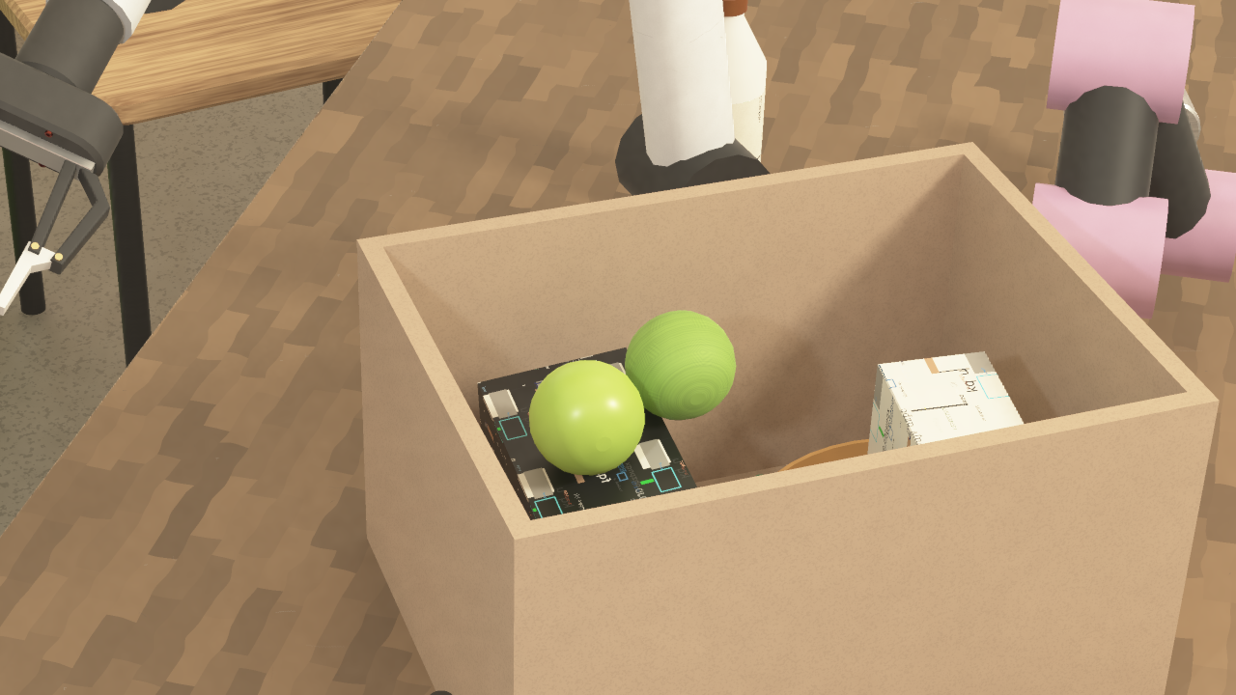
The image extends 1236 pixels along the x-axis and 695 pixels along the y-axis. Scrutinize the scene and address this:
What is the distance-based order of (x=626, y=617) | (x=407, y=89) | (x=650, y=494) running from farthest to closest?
(x=407, y=89), (x=650, y=494), (x=626, y=617)

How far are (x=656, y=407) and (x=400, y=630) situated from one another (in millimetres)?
221

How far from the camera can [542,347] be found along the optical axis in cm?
159.9

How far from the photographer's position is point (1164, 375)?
1437 mm

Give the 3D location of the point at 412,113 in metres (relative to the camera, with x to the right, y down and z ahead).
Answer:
(-0.166, -0.190, 2.114)

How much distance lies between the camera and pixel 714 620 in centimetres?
136.8

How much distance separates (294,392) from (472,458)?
0.456m

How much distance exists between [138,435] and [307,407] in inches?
4.51

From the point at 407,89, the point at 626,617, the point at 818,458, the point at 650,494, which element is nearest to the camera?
the point at 626,617

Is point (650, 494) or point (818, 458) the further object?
point (818, 458)

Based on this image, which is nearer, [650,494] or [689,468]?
[650,494]

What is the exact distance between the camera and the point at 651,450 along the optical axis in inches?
58.74

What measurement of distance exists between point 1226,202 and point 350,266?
2.061ft

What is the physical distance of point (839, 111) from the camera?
2.136 meters

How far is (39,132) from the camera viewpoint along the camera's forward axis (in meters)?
1.552

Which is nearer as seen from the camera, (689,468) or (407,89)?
(689,468)

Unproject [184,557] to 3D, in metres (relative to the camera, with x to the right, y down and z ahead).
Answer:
(-0.270, 0.131, 1.626)

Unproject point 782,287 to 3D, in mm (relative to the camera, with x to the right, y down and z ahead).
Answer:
(103, -38, 1638)

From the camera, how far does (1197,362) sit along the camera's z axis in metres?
1.840

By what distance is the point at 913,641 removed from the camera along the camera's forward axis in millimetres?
1429

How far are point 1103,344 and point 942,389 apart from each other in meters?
0.095

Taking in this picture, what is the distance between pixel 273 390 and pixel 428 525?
341mm

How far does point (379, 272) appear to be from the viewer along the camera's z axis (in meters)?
1.496
